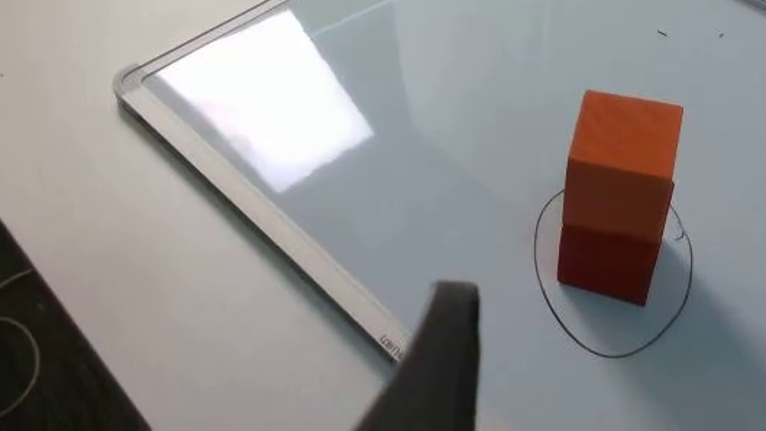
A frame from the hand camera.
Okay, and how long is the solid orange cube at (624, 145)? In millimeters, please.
68mm

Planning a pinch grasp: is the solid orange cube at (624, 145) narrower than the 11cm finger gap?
yes

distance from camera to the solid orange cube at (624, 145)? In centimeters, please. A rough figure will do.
42cm

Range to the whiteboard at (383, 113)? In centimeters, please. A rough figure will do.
58cm

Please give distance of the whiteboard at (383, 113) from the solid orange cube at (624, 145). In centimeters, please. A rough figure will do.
21cm

